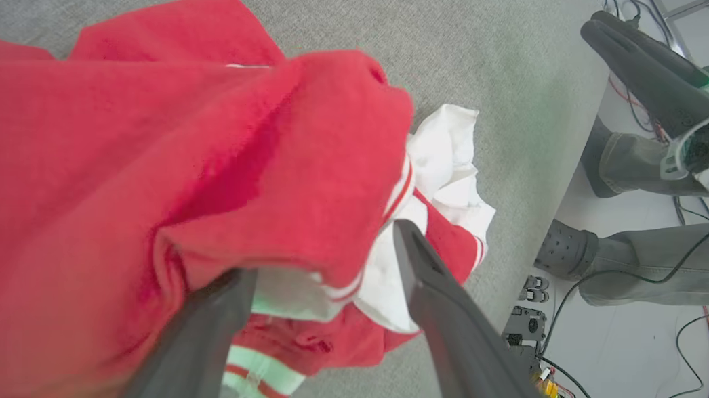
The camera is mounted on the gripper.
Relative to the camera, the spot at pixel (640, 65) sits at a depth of 18.8 centimetres.
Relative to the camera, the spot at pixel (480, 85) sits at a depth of 22.4 centimetres.
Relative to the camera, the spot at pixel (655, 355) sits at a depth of 99.3 centimetres.
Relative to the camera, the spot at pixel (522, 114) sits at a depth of 25.0 centimetres.
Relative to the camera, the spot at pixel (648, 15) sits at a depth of 120.1 centimetres.
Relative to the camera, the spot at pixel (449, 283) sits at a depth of 7.9 centimetres.
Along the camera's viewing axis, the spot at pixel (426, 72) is 19.8 centimetres out.
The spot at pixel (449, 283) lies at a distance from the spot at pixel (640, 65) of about 20.2 centimetres.
